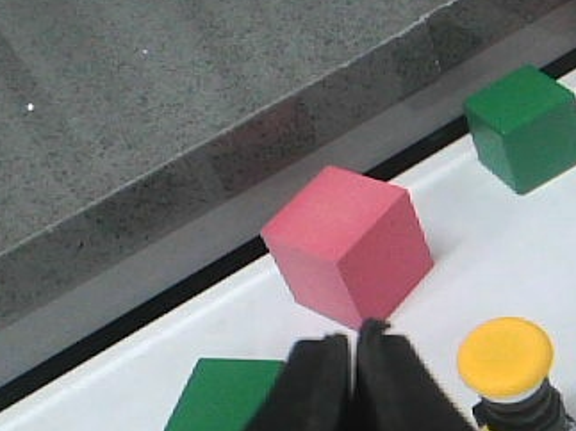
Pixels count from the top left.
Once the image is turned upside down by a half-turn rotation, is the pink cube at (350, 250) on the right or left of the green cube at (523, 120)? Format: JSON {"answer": "right"}
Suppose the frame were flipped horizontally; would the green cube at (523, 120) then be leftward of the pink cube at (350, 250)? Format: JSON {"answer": "yes"}
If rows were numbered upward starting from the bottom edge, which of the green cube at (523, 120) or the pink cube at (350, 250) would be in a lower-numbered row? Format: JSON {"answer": "the pink cube"}
